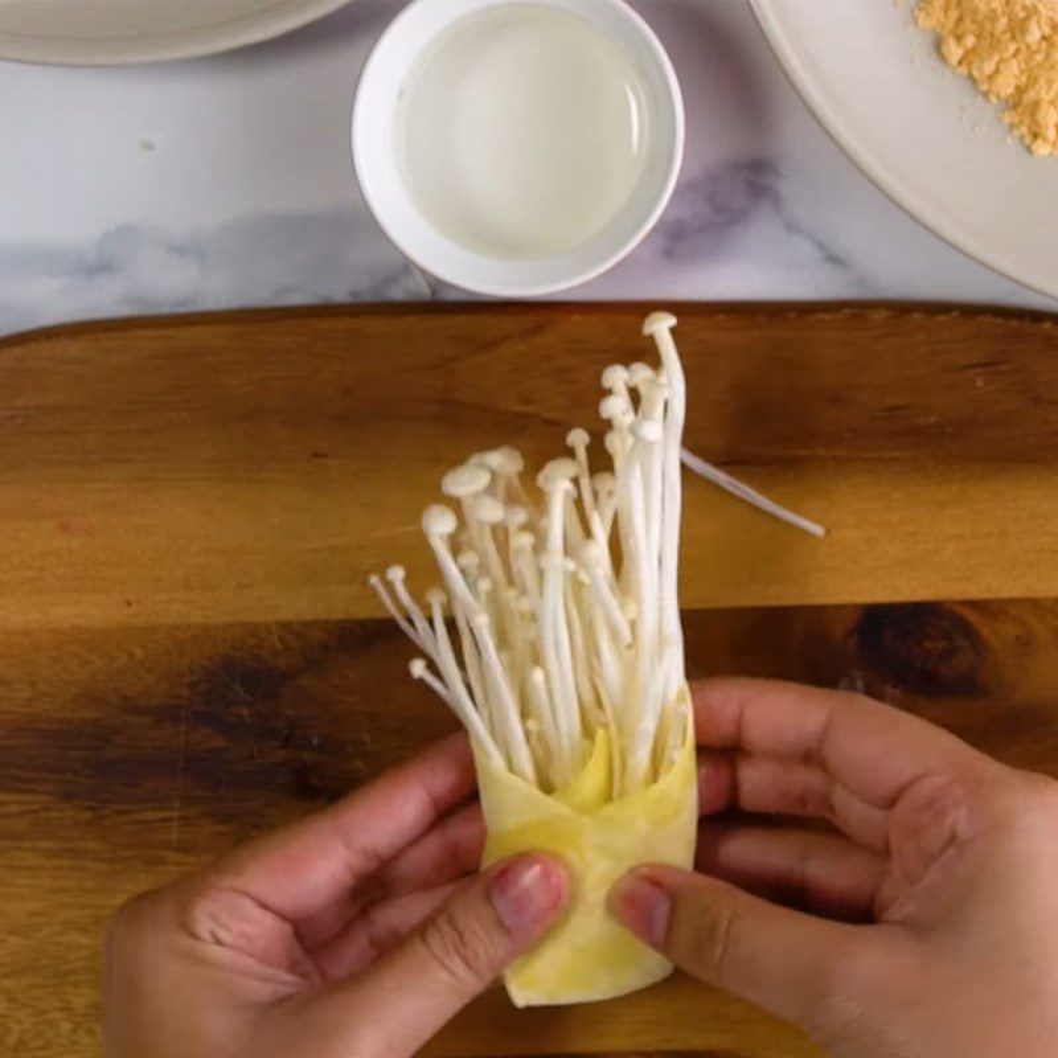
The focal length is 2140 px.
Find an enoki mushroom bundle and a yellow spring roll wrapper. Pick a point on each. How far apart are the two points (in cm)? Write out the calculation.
Enoki mushroom bundle: at (573, 661), depth ≈ 47.6 cm
Yellow spring roll wrapper: at (591, 868), depth ≈ 46.9 cm
Offset in the image plane ≈ 4.5 cm
Depth offset = 47.6 - 46.9 = 0.7 cm
Distance = √(offset in the image plane² + depth offset²) = √(4.5² + 0.7²) = 4.6 cm
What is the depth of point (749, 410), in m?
0.51
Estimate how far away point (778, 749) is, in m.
0.50
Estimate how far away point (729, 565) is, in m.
0.51
